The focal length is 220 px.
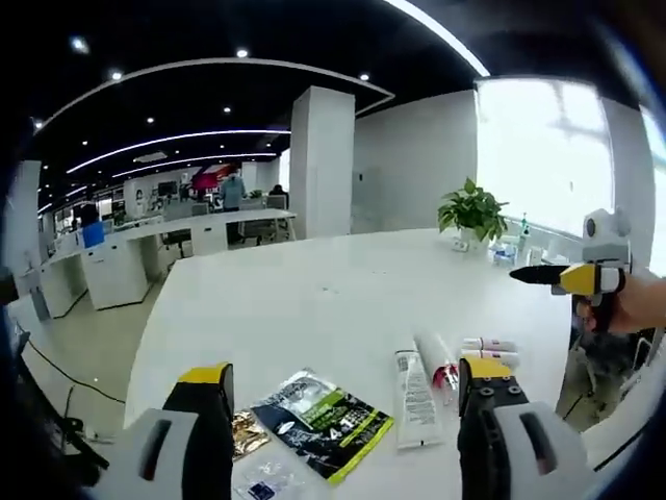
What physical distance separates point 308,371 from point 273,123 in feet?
16.843

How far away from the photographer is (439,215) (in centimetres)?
114.9

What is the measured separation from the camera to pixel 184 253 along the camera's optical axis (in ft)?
9.205

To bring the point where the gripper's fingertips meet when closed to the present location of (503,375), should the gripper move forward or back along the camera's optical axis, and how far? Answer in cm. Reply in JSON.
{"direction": "back", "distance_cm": 5.4}

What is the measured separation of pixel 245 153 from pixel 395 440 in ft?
21.029

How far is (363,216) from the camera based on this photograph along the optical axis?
3788 mm

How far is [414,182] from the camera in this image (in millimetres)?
2805

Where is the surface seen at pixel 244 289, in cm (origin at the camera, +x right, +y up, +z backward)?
(-28.0, -7.0, -57.8)

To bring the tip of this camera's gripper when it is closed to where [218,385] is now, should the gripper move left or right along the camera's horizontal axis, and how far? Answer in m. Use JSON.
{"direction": "left", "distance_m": 0.054}

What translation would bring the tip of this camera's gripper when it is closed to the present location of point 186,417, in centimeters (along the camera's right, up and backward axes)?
(-5.3, -0.4, 7.5)

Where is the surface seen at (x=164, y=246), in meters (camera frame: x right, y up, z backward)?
(-2.797, 0.282, -2.615)

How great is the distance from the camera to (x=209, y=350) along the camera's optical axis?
0.327 meters

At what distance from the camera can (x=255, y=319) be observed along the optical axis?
44.1 cm

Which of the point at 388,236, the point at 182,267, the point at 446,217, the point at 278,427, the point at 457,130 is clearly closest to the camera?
the point at 278,427

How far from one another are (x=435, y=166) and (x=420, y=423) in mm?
2905

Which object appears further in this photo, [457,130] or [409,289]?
[457,130]

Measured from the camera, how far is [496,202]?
2.949 ft

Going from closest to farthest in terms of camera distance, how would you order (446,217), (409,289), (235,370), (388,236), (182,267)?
(235,370), (409,289), (182,267), (446,217), (388,236)

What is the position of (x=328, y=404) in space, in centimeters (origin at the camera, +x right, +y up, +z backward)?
(-1.9, -18.6, -25.0)

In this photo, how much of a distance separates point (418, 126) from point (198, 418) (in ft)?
10.982

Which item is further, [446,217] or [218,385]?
[446,217]

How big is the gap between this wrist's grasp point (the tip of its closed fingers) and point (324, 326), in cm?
31.7

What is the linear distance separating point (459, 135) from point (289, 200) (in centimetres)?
254.1

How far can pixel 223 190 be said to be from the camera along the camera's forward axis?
358.3 centimetres

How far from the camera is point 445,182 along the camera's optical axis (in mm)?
2406

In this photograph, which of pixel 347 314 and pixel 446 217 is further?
pixel 446 217

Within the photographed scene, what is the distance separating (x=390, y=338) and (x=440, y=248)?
831 mm
